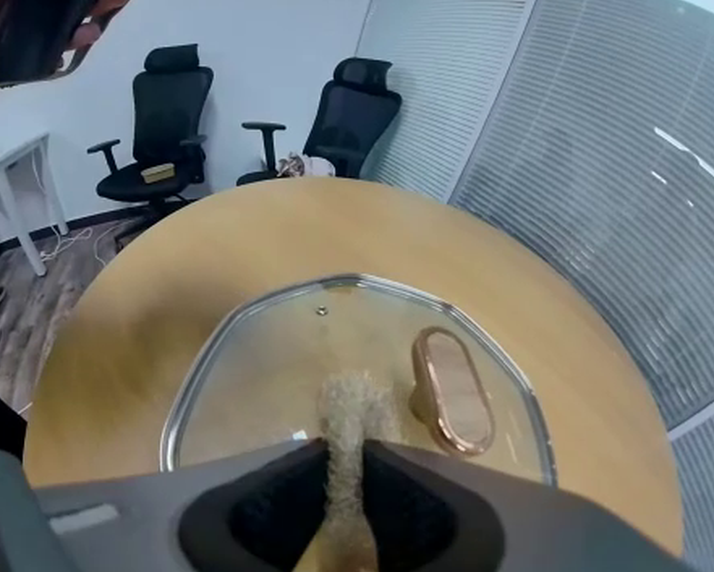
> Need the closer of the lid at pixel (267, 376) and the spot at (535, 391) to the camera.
the lid at pixel (267, 376)
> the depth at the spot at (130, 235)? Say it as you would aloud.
one hundred twenty-nine centimetres
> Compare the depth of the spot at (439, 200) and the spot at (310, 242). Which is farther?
the spot at (439, 200)
